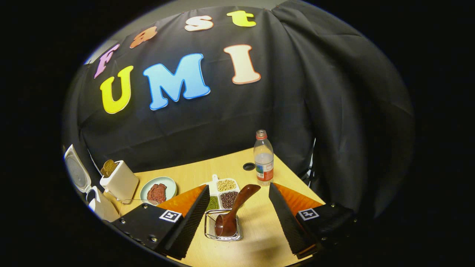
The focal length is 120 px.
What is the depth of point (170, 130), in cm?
58.0
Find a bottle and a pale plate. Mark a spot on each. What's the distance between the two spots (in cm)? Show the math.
Bottle: pixel (262, 147), depth ≈ 31.4 cm
Pale plate: pixel (164, 180), depth ≈ 43.8 cm
Difference in the image plane ≈ 45.2 cm
Depth difference = 43.8 - 31.4 = 12.4 cm
Straight-line distance = √(difference in the image plane² + depth difference²) = √(45.2² + 12.4²) = 46.9 cm
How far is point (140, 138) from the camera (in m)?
0.535
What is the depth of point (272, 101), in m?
0.657
